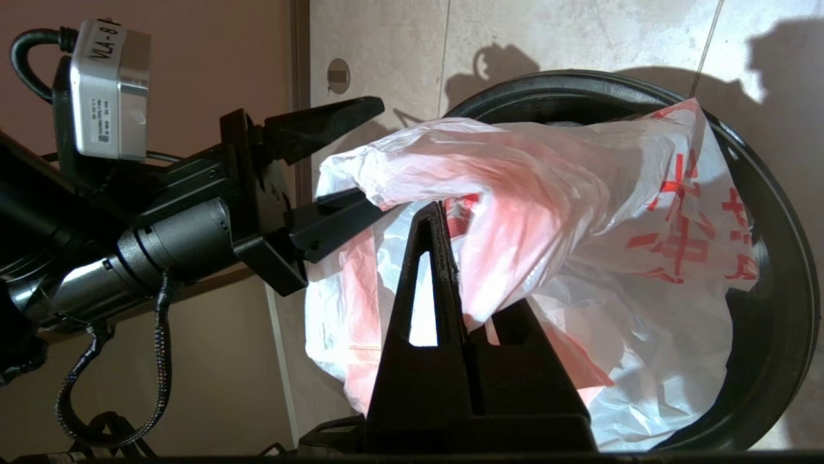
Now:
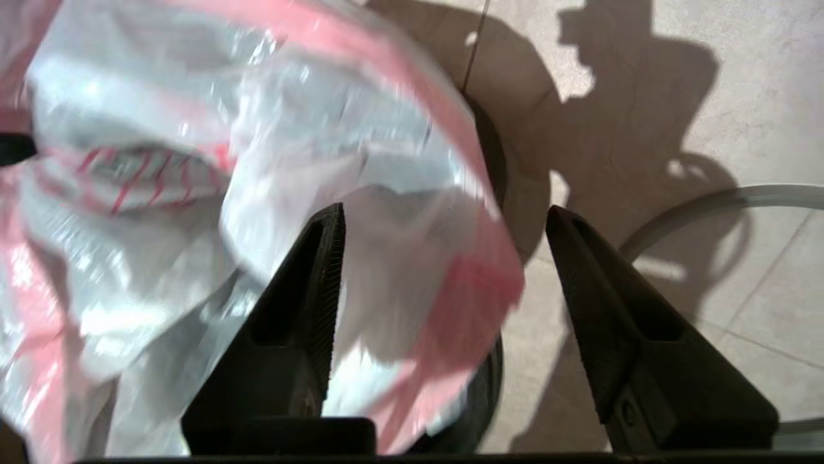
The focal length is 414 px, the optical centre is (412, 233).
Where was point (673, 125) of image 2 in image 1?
out of view
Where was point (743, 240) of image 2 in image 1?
out of view
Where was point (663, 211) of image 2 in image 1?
out of view
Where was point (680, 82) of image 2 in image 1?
out of view
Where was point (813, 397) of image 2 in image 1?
out of view
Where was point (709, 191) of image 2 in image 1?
out of view
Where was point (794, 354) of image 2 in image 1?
out of view
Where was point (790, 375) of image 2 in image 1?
out of view
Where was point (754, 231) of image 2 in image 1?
out of view
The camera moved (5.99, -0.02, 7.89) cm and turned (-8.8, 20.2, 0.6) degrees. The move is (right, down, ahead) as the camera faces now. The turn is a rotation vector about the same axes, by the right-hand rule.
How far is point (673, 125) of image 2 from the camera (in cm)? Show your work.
Same point in image 1: out of view, so can't triangulate
Depth ~ 33.5 cm
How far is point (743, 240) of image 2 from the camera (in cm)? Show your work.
Same point in image 1: out of view, so can't triangulate
Depth ~ 34.2 cm
